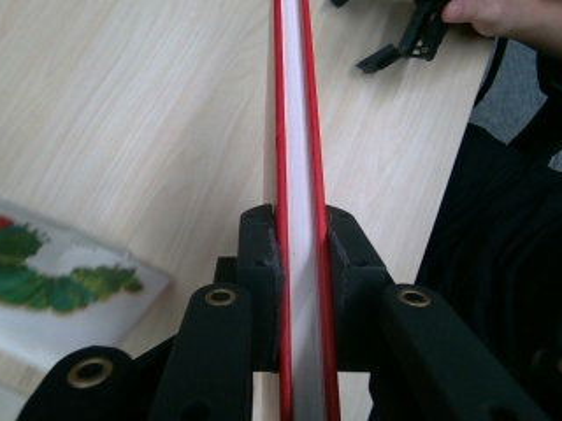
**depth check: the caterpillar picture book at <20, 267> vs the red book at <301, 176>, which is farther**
the caterpillar picture book

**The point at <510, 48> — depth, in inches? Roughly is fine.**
50 in

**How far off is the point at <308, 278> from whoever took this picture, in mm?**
87 mm

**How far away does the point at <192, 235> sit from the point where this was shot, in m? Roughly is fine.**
0.36 m

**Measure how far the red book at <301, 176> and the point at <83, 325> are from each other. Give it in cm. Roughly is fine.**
22 cm

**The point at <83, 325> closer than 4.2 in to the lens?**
no

